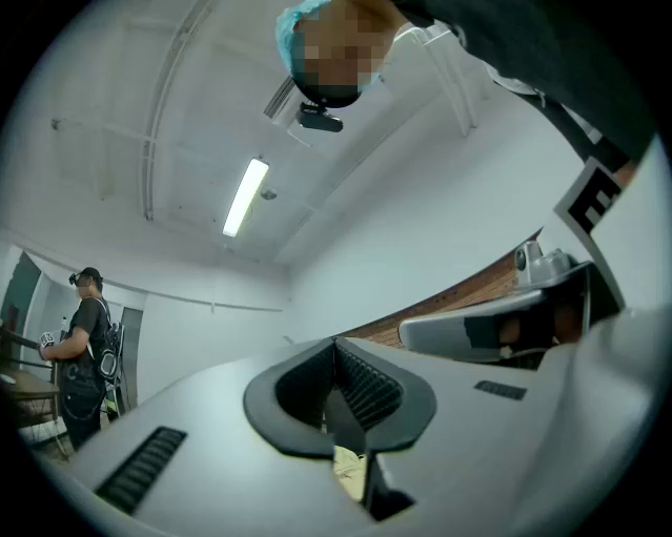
Query: Measure how far the point at (292,121) and the point at (272,293) are from each other. Answer in m. Round it.
Result: 2.6 m
Query: What's the depth to the point at (272,293)? Answer in m. Round it.
Result: 2.7 m
Query: Compared with the point at (293,229), is the point at (275,135) farther from the camera?
Result: no
